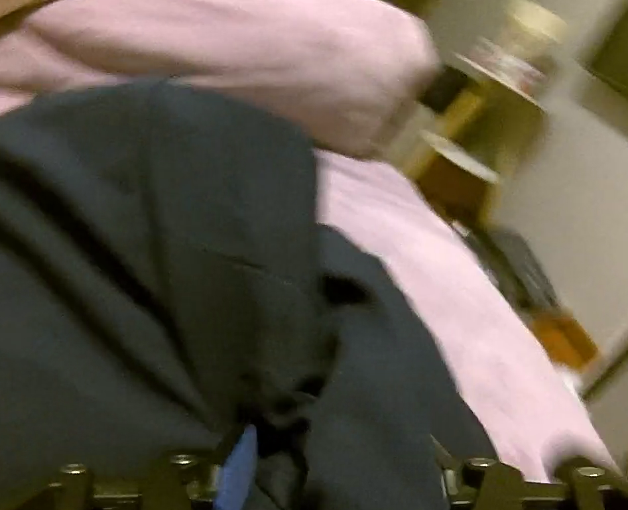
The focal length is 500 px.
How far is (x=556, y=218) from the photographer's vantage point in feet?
6.156

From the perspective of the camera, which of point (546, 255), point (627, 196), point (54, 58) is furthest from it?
point (546, 255)

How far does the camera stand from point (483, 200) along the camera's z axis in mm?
2235

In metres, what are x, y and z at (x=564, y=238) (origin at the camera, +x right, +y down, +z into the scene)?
(1.003, -0.089, 1.829)

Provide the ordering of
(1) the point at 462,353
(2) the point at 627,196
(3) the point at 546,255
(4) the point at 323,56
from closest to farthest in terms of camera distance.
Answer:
(1) the point at 462,353, (4) the point at 323,56, (2) the point at 627,196, (3) the point at 546,255

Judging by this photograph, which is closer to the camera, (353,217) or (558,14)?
(353,217)

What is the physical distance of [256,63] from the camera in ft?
2.043

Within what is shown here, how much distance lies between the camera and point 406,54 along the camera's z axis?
72.0 cm

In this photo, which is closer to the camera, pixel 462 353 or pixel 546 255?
pixel 462 353

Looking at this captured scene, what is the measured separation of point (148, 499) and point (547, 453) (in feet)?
1.195

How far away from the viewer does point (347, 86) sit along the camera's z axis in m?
0.674

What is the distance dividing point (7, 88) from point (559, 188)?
6.378 ft

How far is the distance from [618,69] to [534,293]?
0.972 m

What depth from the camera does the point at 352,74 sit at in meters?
0.674

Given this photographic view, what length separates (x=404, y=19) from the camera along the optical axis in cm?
74.0

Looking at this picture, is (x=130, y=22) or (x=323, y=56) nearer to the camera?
(x=130, y=22)

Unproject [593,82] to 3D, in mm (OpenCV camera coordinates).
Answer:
(1140, -754, 1753)

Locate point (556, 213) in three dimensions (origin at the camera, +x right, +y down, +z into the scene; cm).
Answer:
(98.9, -19.1, 188.1)

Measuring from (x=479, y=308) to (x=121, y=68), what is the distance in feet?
1.727

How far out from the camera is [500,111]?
2188 mm

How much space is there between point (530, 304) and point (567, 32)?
1253 mm

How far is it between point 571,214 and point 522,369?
1618 millimetres

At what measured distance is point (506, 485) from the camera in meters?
0.084
